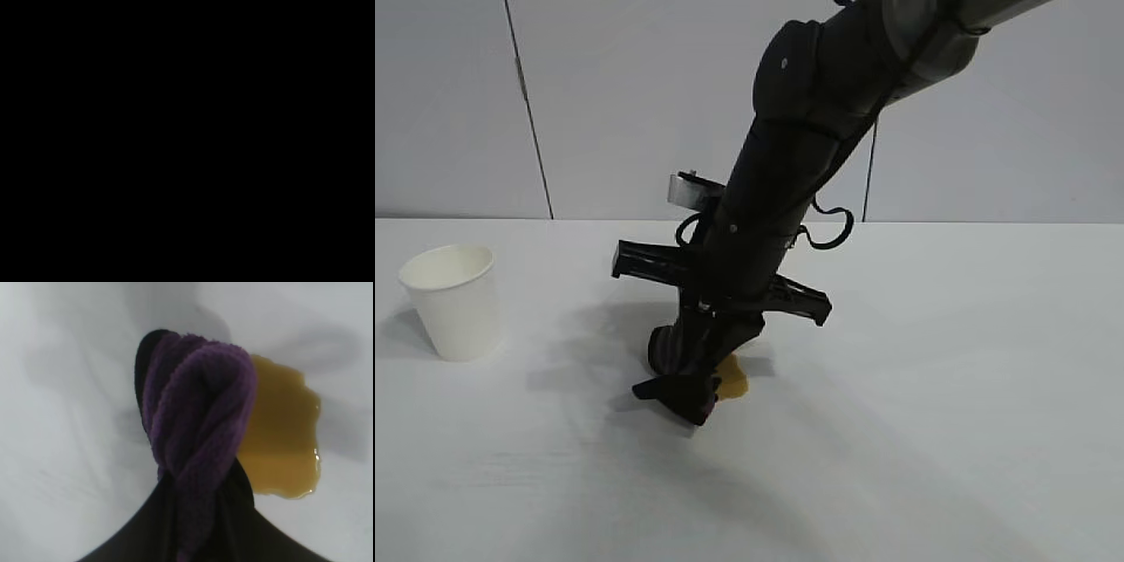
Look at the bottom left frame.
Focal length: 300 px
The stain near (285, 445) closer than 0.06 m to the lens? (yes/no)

no

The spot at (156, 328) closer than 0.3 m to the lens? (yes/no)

yes

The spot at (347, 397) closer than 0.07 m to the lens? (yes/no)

no

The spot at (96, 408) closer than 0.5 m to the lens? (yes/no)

yes

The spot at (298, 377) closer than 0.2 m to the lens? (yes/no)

yes

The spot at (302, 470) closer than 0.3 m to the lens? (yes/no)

yes

